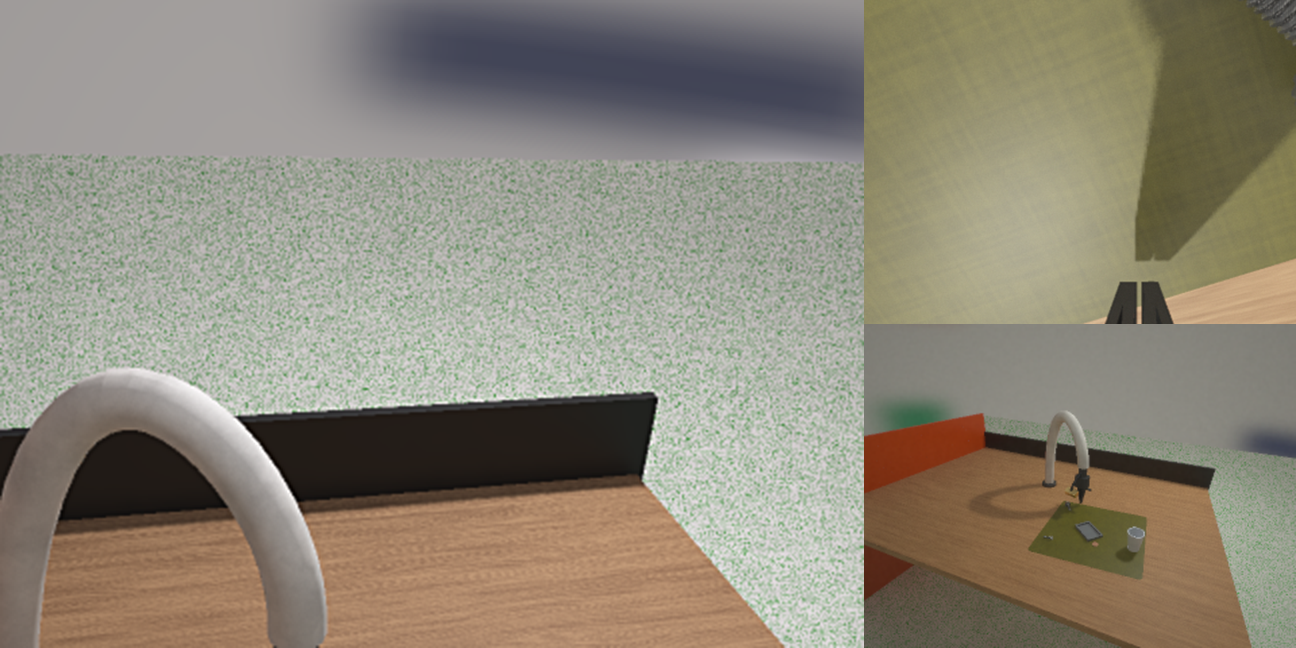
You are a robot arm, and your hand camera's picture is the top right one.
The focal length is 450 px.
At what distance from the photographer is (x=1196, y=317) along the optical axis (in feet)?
0.42

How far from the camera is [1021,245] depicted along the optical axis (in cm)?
12.2

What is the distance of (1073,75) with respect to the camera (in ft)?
0.33

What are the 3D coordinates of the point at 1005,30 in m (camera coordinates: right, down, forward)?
(-0.016, -0.028, 0.098)

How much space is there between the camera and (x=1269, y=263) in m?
0.12

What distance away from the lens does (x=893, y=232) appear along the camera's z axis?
4.88 inches

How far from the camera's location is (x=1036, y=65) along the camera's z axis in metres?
0.10

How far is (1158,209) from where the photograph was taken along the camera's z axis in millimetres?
113

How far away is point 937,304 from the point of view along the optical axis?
5.25 inches

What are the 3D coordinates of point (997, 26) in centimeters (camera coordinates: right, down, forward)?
(-1.8, -2.9, 9.7)

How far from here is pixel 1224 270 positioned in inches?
4.70

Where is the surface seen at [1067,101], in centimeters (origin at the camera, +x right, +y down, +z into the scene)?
(-0.3, -1.4, 10.3)
